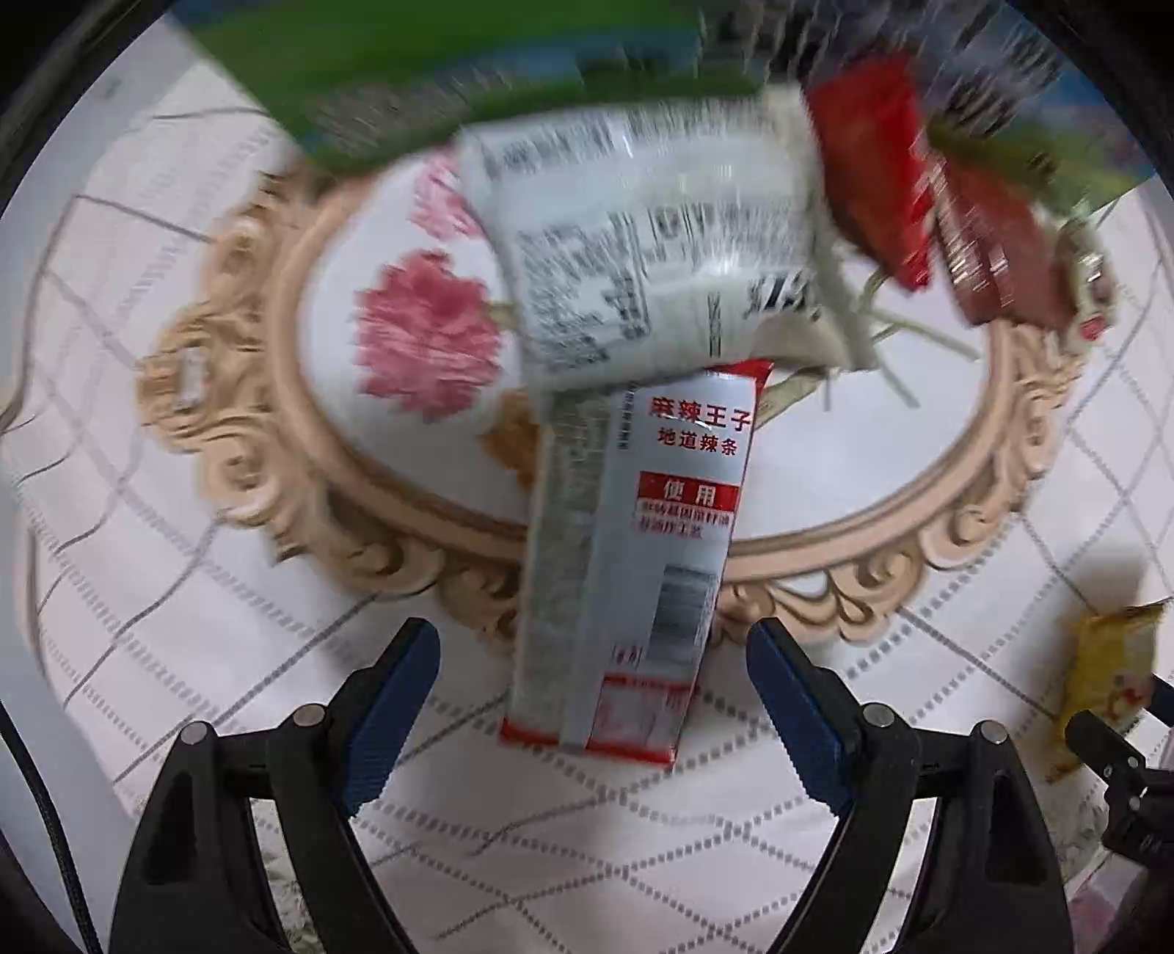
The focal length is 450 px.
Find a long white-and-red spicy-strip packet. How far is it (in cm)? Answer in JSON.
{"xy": [630, 573], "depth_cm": 12.2}
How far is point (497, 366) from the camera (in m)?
0.120
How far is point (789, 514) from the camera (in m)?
0.120
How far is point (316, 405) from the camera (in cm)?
12.2
